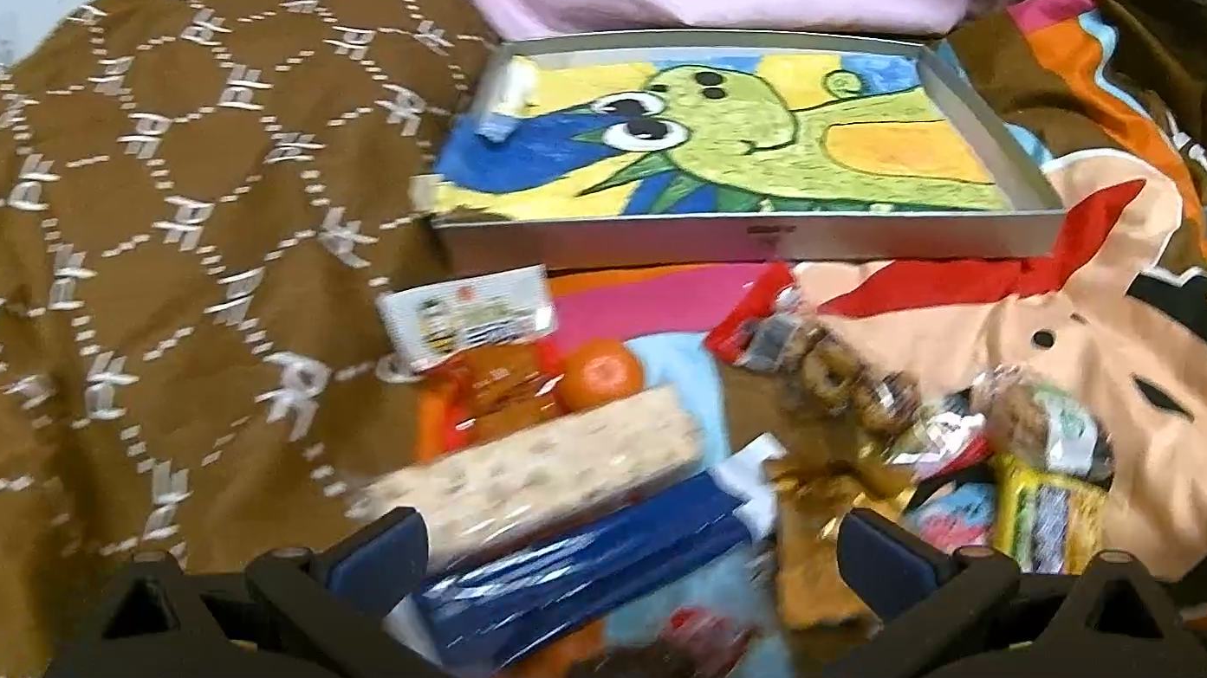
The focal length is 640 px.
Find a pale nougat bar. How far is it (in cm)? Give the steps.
Location: (541, 473)
Endpoints: (514, 434), (546, 530)
Apparent size = sqrt((546 - 514)**2 + (530 - 434)**2) = 101 px
Actual size ~ 3.6 cm
Depth = focal length * actual size / apparent size = 640 * 3.6 / 101 = 22.8 cm
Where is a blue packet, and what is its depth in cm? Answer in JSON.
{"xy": [575, 581], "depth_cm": 21.5}
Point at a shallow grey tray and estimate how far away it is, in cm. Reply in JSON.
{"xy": [749, 239], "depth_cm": 31.3}
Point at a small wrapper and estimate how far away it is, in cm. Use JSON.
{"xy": [506, 100], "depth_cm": 43.9}
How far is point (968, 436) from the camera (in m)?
0.26
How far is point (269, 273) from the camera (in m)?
0.25
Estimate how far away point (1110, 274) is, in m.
0.31
